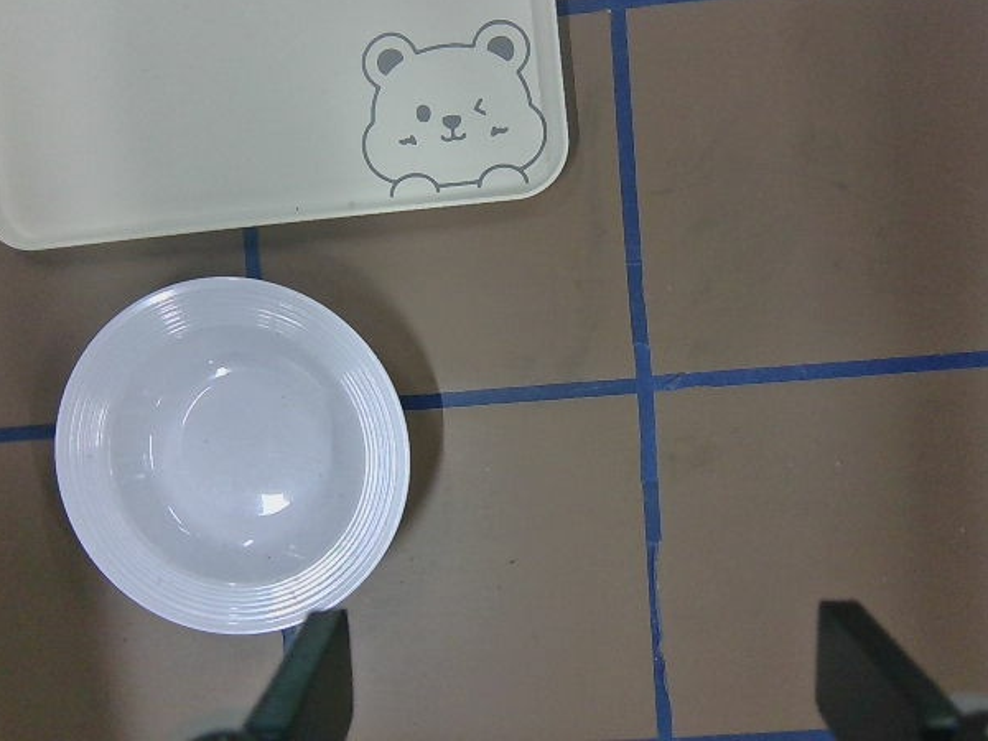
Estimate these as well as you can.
To reach the round plate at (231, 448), the hand has to go left.
The z-distance from the camera to the round plate is 499 mm.
